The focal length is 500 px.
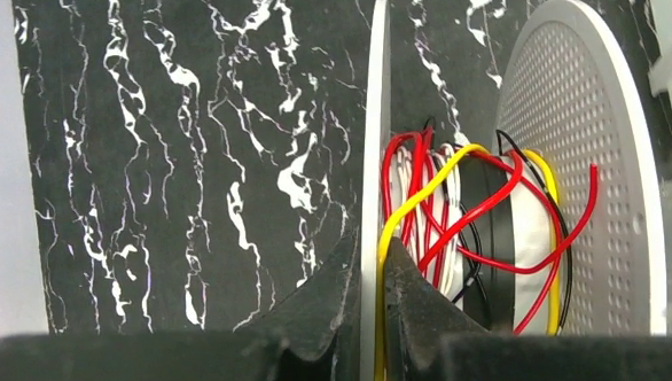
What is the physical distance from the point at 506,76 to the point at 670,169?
0.469ft

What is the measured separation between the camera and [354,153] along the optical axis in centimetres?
35.9

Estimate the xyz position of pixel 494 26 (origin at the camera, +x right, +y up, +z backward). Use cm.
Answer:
(10.9, 11.2, -32.8)

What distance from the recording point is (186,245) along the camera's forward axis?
40.8cm

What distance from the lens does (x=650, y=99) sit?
0.946 ft

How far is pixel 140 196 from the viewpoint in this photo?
42.8 centimetres

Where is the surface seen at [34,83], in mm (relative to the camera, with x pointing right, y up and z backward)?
(-280, 101, -485)

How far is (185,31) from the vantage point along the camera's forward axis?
0.425 meters

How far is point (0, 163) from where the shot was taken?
482mm

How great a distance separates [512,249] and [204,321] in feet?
0.963

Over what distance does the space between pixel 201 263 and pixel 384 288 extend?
32.2cm

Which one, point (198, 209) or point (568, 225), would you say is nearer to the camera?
point (568, 225)

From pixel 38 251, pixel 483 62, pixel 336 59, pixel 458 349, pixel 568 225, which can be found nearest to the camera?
pixel 458 349

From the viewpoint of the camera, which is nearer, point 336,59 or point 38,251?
point 336,59

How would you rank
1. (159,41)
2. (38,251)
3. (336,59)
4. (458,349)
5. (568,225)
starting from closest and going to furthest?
(458,349)
(568,225)
(336,59)
(159,41)
(38,251)

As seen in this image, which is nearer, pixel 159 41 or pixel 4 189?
pixel 159 41

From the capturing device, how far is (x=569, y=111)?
15.4 centimetres

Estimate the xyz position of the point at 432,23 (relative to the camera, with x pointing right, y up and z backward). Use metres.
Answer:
(0.069, 0.118, -0.344)

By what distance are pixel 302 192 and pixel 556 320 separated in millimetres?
241

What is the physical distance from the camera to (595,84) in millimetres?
134

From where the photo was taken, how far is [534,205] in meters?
0.165

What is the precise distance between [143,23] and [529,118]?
36.6cm

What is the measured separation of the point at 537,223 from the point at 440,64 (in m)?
0.204
